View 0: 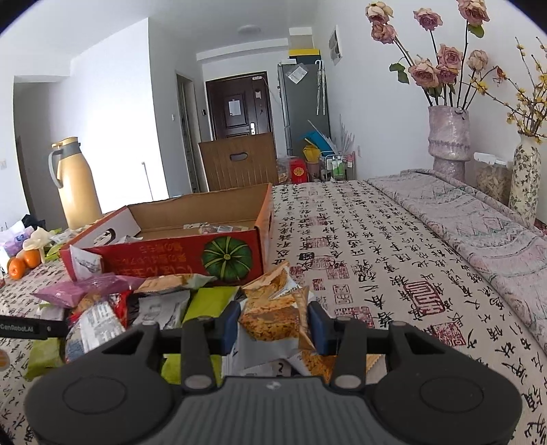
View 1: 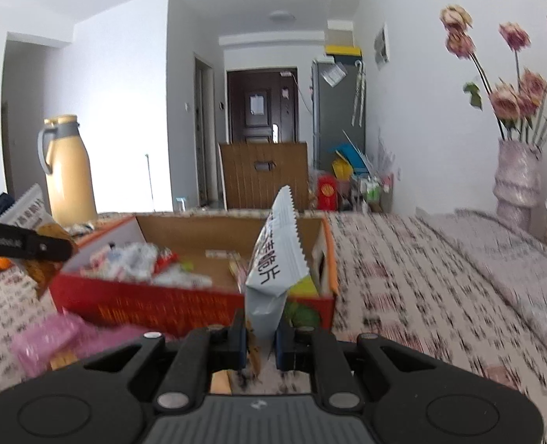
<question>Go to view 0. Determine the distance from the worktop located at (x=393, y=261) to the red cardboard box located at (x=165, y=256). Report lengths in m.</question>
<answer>0.28 meters</answer>
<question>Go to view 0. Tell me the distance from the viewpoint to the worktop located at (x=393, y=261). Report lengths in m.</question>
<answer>0.30 meters</answer>
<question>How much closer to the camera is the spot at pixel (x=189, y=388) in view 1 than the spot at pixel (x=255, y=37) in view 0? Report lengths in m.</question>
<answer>3.07 meters</answer>
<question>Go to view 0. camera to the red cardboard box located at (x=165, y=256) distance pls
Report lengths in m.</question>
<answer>0.28 meters</answer>
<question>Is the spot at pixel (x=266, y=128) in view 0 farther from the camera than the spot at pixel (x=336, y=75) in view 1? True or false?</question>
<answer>true</answer>
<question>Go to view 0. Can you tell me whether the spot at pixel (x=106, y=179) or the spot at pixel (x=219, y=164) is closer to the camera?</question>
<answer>the spot at pixel (x=219, y=164)</answer>
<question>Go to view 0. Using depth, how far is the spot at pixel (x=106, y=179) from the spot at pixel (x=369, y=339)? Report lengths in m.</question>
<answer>3.42 meters</answer>
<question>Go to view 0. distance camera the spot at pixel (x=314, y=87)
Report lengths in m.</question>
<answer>2.56 meters</answer>
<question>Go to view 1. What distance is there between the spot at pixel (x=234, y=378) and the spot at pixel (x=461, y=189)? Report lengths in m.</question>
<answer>1.14 meters</answer>
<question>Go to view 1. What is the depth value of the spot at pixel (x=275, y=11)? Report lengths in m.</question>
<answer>3.07 meters</answer>
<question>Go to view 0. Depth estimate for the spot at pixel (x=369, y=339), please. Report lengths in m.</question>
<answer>0.09 meters</answer>
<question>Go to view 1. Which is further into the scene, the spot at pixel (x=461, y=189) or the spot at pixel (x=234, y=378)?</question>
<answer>the spot at pixel (x=461, y=189)</answer>
